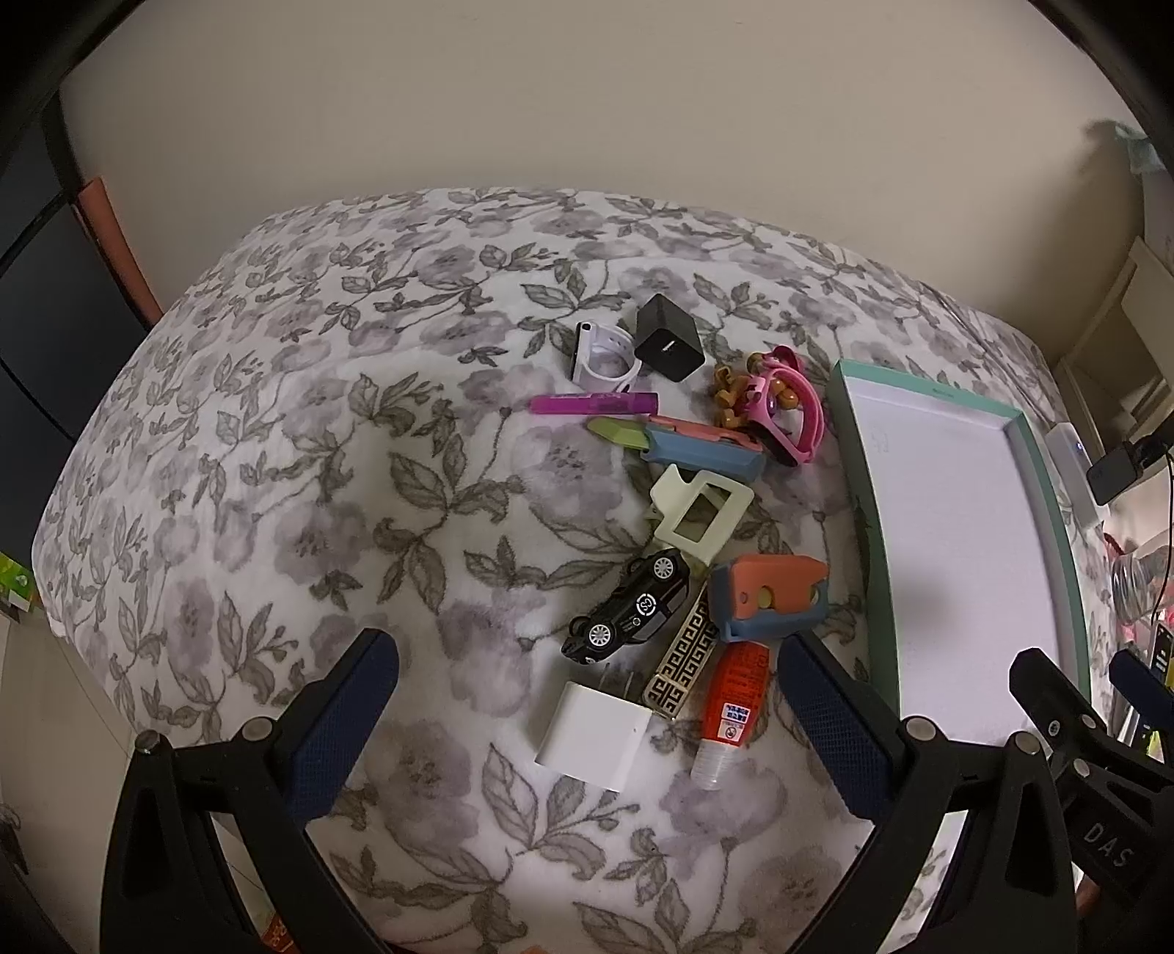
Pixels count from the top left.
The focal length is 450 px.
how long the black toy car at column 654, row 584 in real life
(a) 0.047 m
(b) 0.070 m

(b) 0.070 m

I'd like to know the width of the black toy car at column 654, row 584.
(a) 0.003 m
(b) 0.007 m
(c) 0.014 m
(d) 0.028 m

(d) 0.028 m

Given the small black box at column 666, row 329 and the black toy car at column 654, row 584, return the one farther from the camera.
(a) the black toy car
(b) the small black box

(b) the small black box

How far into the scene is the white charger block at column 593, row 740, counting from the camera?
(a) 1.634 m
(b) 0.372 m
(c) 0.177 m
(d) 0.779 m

(c) 0.177 m

